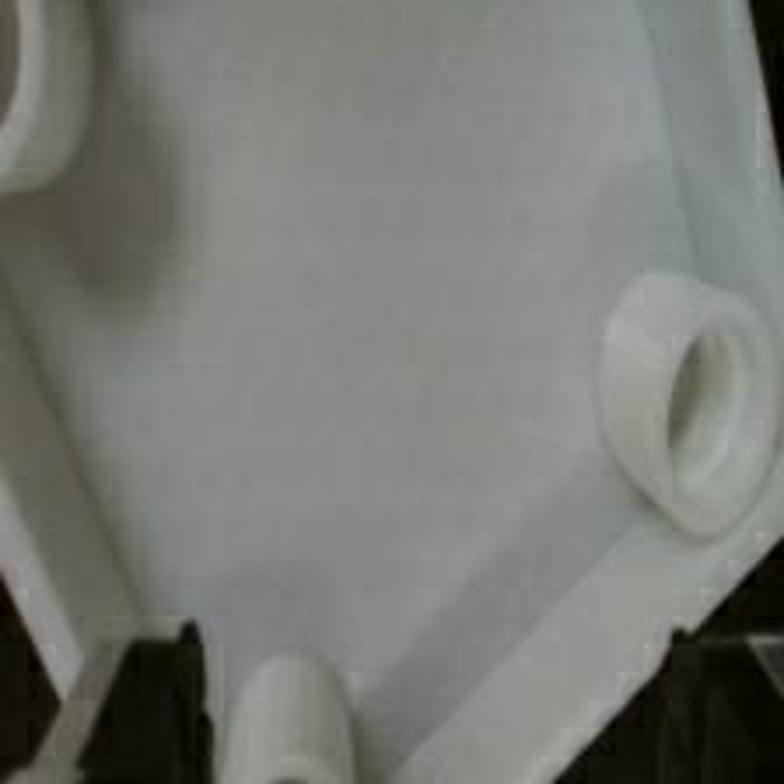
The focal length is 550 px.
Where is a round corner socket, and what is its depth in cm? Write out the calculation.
Position in the image: (281, 719)
Endpoints: (232, 719), (348, 719)
Span in the image = 348 - 232 = 116 px
True span ≈ 2.9 cm
Depth = focal length × true span / span in the image = 550 × 2.9 / 116 = 13.8 cm
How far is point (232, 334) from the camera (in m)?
0.14
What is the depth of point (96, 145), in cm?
12.5
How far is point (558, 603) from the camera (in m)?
0.16
